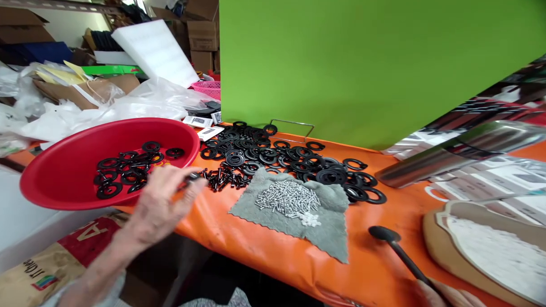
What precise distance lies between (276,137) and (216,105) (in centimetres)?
33.1

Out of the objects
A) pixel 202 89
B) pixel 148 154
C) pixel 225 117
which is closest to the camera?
pixel 148 154

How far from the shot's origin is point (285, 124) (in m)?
0.578

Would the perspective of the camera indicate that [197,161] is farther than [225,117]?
No

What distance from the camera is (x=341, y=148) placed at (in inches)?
24.18

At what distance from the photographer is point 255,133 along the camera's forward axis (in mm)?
551

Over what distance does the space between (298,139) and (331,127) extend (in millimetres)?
118

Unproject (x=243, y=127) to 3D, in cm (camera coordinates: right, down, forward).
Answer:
(-11.6, -13.5, 54.5)

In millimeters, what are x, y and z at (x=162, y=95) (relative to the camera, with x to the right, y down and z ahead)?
(-397, -292, 413)

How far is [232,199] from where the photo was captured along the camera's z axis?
340 millimetres

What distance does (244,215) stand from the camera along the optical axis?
12.54 inches

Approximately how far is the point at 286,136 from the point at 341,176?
25.2 centimetres

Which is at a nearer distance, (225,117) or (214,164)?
(214,164)

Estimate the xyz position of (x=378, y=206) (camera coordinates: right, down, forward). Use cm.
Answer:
(23.5, 17.0, 45.8)

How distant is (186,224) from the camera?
0.264m

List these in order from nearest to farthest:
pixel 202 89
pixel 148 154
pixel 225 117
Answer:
1. pixel 148 154
2. pixel 225 117
3. pixel 202 89

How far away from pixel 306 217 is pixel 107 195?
0.486 meters

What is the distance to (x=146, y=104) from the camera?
0.398 metres

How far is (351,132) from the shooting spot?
617 millimetres

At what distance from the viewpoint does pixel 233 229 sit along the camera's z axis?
0.292 metres

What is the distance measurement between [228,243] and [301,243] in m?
0.145

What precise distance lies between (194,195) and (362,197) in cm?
41.7
